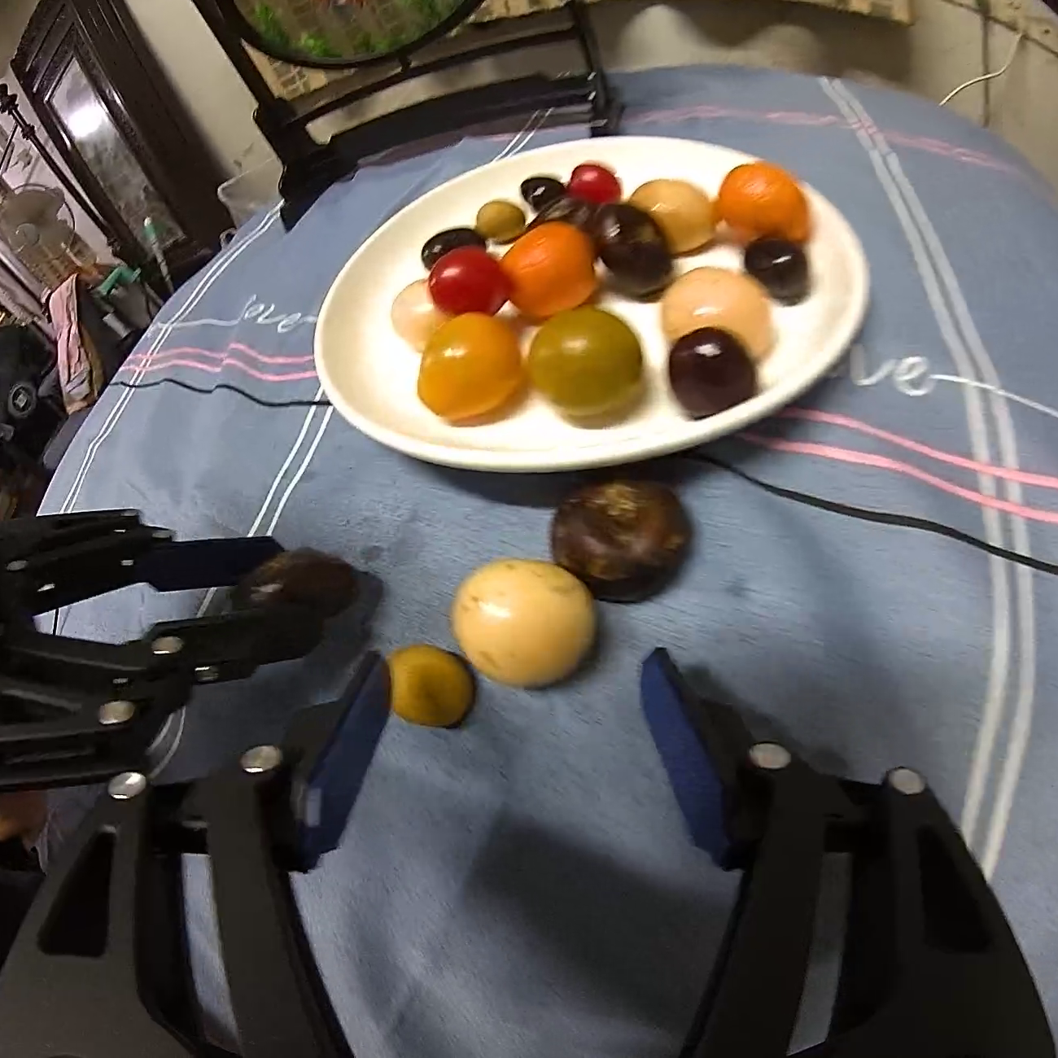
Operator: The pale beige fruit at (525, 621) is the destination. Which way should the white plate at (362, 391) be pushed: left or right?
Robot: right
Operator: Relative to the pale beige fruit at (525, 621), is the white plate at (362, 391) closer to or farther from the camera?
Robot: farther
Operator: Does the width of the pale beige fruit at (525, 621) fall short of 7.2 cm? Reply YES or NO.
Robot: YES
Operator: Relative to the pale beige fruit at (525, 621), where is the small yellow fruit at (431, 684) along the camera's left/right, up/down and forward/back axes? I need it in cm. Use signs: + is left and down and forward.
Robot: (3, 2, 1)
